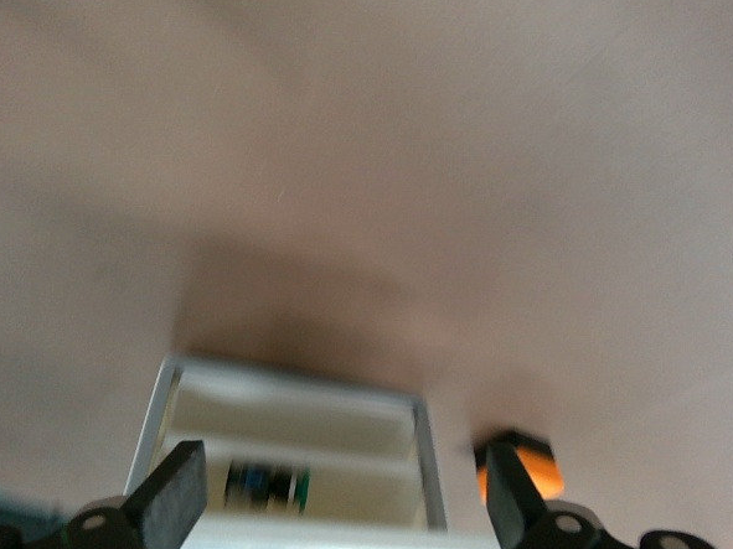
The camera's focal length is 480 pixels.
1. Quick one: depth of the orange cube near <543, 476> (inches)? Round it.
22 in
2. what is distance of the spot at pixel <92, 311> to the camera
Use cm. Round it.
44 cm
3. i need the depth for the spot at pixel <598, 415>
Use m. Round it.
0.57 m
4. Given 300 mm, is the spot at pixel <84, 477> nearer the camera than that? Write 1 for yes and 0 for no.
0
